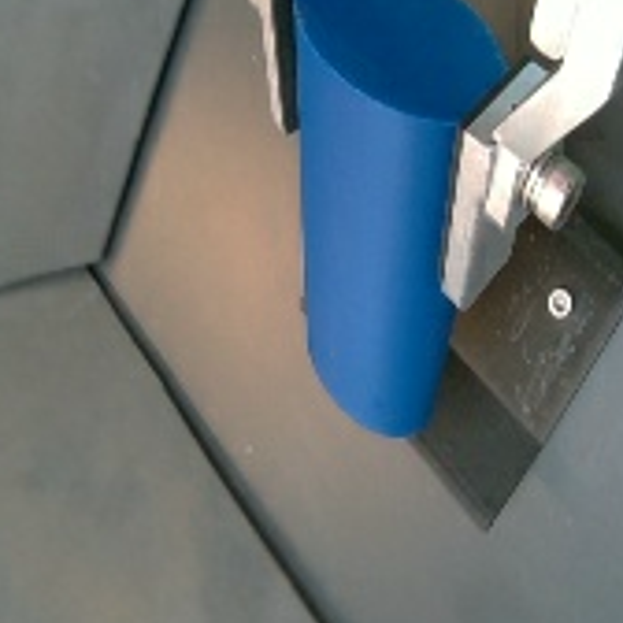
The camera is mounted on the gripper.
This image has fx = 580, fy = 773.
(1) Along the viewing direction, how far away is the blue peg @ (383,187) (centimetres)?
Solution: 12.4 centimetres
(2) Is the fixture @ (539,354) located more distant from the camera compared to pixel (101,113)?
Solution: No
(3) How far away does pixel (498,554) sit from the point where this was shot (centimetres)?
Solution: 27.8 centimetres
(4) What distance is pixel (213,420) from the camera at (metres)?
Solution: 0.386 metres
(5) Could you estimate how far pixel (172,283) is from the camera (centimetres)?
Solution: 39.8 centimetres
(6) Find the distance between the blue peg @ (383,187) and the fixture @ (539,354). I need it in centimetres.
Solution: 15.9 centimetres
